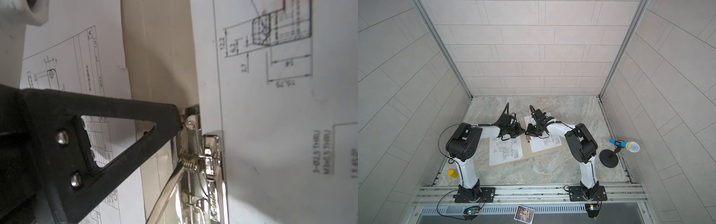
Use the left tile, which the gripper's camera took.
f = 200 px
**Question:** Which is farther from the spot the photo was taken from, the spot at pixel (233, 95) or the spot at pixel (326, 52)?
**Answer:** the spot at pixel (233, 95)

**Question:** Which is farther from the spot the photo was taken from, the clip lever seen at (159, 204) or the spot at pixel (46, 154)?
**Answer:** the clip lever seen at (159, 204)

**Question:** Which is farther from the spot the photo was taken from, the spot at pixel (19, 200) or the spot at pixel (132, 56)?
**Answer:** the spot at pixel (132, 56)

